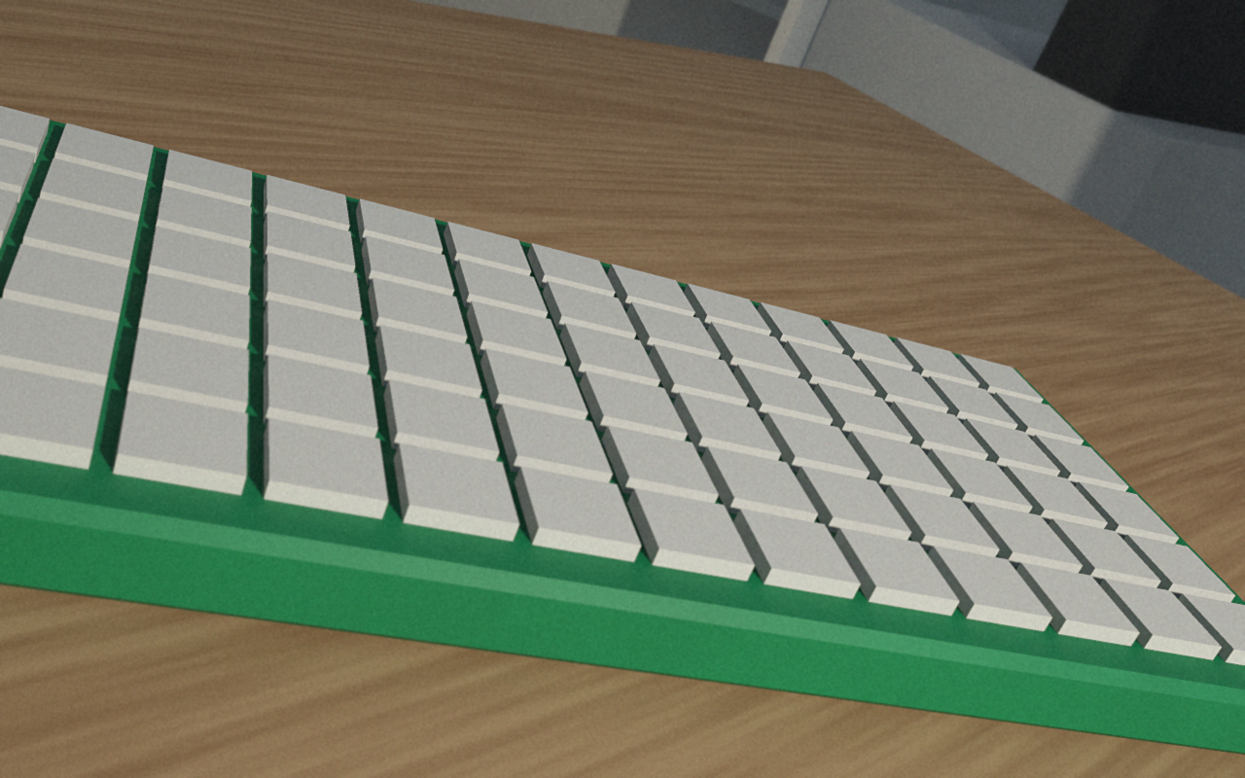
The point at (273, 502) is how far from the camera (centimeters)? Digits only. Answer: 18
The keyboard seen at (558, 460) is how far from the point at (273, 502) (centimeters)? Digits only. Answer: 5
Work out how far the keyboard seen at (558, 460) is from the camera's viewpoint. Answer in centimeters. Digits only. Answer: 21
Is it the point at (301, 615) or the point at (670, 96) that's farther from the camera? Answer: point at (670, 96)
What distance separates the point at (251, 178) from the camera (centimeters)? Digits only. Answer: 26
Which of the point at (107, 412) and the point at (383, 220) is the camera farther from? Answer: point at (383, 220)
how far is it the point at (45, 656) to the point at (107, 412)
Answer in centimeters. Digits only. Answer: 4
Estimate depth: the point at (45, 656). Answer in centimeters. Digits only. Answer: 16
